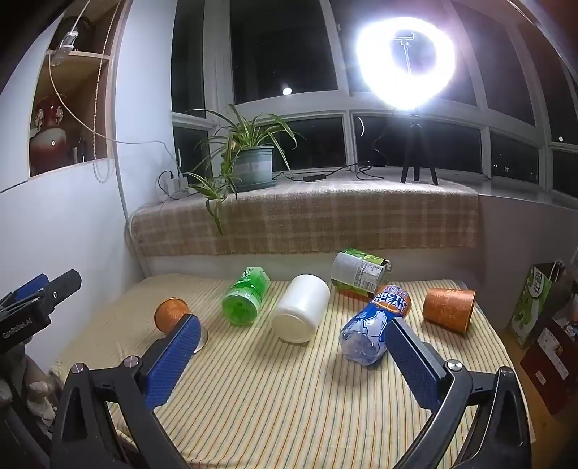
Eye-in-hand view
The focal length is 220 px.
(1) Does the white jar have a width larger than 4 cm?
Solution: Yes.
(2) What's the green-labelled container near (x=244, y=298)'s width?
Solution: It's about 5.9 cm across.
(3) Estimate how far the blue bottle near (x=362, y=341) lies from the striped cloth near (x=259, y=401) in the physical scene.
Solution: My estimate is 14.9 cm.
(4) So how far away from us is the white jar in this picture?
Solution: Around 29.8 cm.
(5) Tell me which of the blue bottle and the green-labelled container near (x=244, y=298) is more distant from the lens.
Solution: The green-labelled container, it's more distant.
